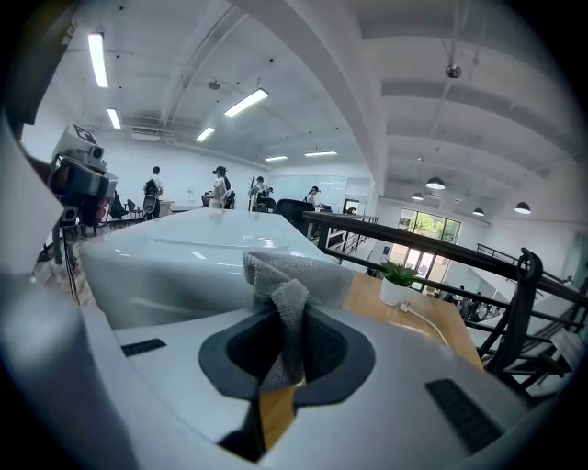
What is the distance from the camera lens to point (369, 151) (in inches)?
78.06

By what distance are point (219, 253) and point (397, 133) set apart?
185.79 inches

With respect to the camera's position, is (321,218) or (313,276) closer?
(313,276)

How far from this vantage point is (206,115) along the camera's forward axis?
3.012 m

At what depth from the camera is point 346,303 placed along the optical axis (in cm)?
46.7

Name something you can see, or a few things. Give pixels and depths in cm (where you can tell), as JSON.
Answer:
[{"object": "white casing", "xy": [174, 252]}, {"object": "grey cloth", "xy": [288, 291], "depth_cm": 9.3}]

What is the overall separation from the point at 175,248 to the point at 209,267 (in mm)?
52

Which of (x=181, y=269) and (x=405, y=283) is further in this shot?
(x=405, y=283)

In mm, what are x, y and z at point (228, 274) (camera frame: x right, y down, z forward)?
(-50, 32, 99)

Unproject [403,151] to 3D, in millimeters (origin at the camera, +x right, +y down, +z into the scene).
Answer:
(3489, -2581, 3319)

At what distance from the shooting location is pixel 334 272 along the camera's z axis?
11.6 centimetres

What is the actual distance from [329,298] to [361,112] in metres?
1.824

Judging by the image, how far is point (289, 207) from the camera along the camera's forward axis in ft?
3.581

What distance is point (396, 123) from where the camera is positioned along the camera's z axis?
7.886 feet

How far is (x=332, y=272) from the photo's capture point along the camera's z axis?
115mm

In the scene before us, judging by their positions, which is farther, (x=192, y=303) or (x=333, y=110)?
(x=333, y=110)

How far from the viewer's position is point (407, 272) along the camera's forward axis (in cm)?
44.8

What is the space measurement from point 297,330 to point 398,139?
16.113ft
